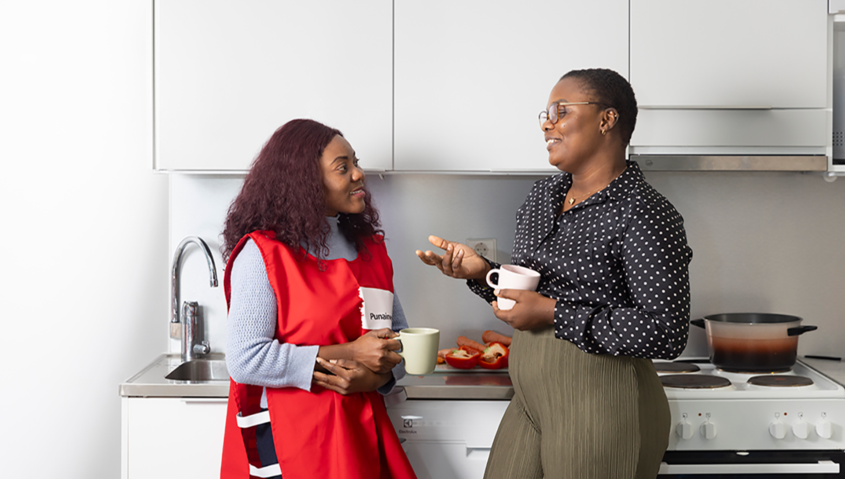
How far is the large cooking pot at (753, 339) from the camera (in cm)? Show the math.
Edge pixels: (691, 324), (814, 325)
Physical size ≈ 35.8 cm
Apparent size = sqrt((814 - 691)^2 + (325 - 324)^2) = 123 px
Focal length ≈ 650 px
Depth = focal length * physical size / apparent size = 650 * 35.8 / 123 = 189.2 cm
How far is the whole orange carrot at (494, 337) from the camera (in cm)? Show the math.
Edge pixels: (481, 337), (511, 339)
Physical size ≈ 9.6 cm
Apparent size = sqrt((511 - 481)^2 + (339 - 337)^2) = 30 px
Depth = focal length * physical size / apparent size = 650 * 9.6 / 30 = 208.0 cm
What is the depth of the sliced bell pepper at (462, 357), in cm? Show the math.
Edge pixels: (445, 355), (477, 362)
Physical size ≈ 9.7 cm
Apparent size = sqrt((477 - 445)^2 + (362 - 355)^2) = 33 px
Depth = focal length * physical size / apparent size = 650 * 9.7 / 33 = 191.1 cm
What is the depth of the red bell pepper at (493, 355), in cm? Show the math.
Edge pixels: (479, 356), (508, 356)
Physical size ≈ 8.5 cm
Apparent size = 508 - 479 = 29 px
Depth = focal length * physical size / apparent size = 650 * 8.5 / 29 = 190.5 cm
